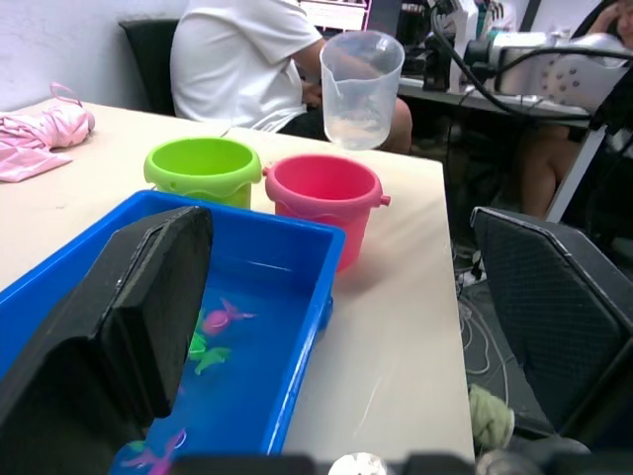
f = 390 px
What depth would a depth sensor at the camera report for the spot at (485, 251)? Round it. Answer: 9 centimeters.
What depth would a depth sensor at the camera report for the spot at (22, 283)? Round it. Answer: 25 centimeters.
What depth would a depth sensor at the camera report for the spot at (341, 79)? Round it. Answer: 42 centimeters.
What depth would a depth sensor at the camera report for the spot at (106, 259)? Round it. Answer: 7 centimeters.
